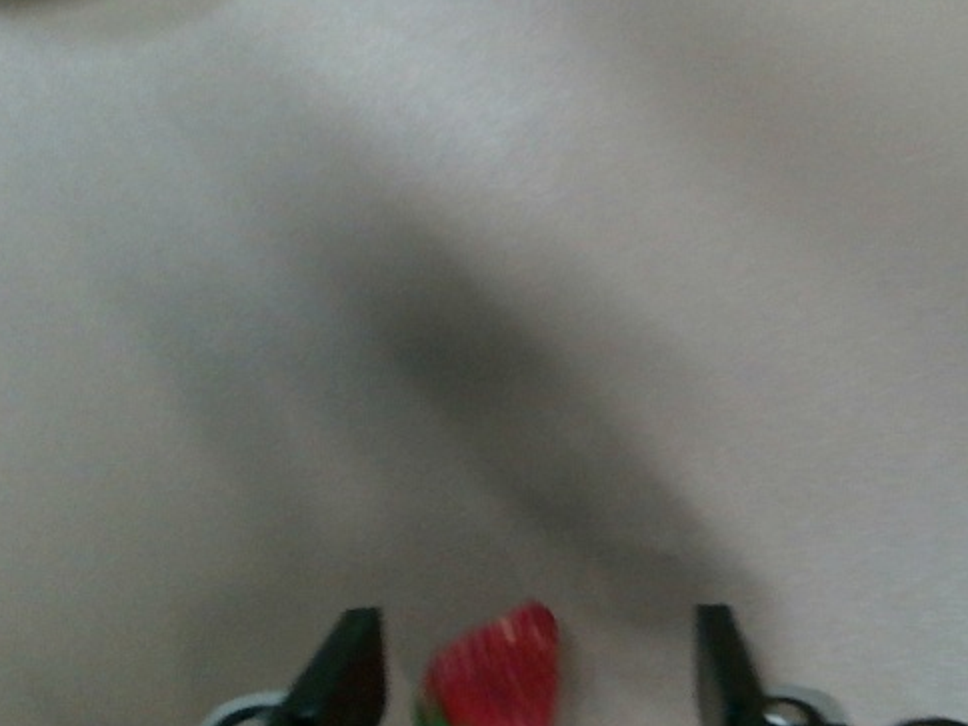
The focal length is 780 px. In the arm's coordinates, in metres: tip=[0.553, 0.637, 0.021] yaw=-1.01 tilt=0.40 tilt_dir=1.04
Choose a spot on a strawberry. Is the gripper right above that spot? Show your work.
Strawberry: pixel (491, 687)
Going straight down, the gripper lands at: (546, 643)
Gap right in the picture: about -0.010 m
Gap up in the picture: about -0.008 m
Picture right, in the arm's axes = (cos(yaw), sin(yaw)) = (cos(-1.01), sin(-1.01)) = (0.532, -0.847)
Picture up, in the arm's axes = (-sin(yaw), cos(yaw)) = (0.847, 0.532)
Move = gap right * picture right + gap up * picture up = -0.010 * (0.532, -0.847) + (-0.008) * (0.847, 0.532) = (-0.012, 0.004) m
Target = tip + move = (0.553, 0.637) + (-0.012, 0.004) = (0.541, 0.641) m
Length of the move = sqrt((-0.012)^2 + 0.004^2) = 0.013 m
Lined up (within 0.02 m)? 0.013 < 0.02, so yes
